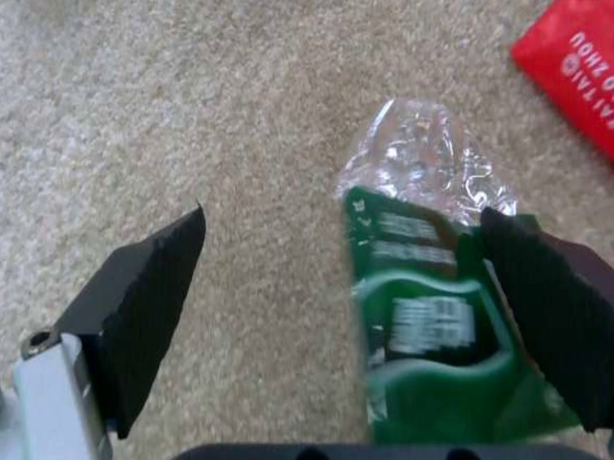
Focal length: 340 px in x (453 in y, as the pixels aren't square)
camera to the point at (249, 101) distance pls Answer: Maybe 0.166 metres.
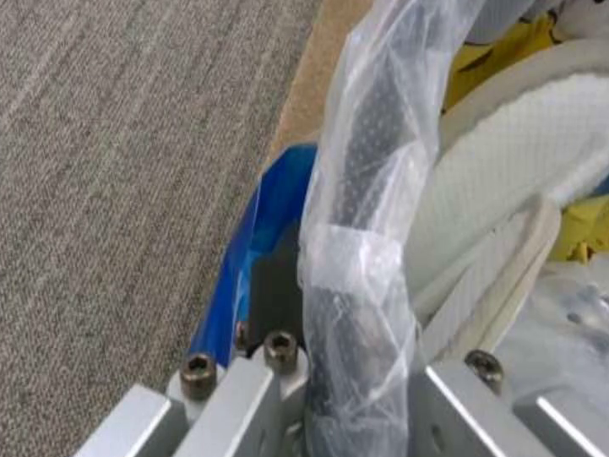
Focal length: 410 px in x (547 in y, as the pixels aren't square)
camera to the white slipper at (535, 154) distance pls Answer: Maybe 0.178 metres.
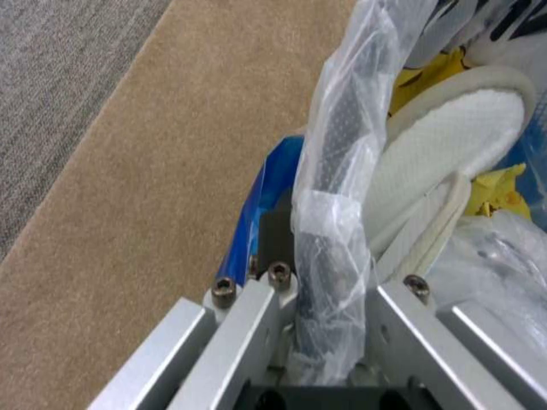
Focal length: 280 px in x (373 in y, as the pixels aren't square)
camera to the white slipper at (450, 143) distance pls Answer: Maybe 0.156 metres.
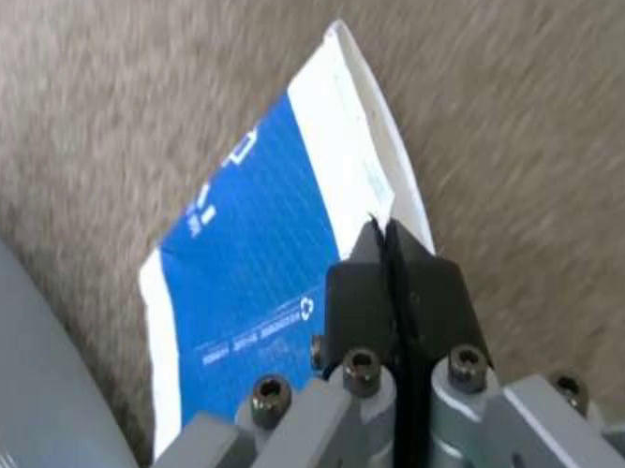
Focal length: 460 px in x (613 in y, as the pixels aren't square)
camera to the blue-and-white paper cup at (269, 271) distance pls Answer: Maybe 0.175 metres.
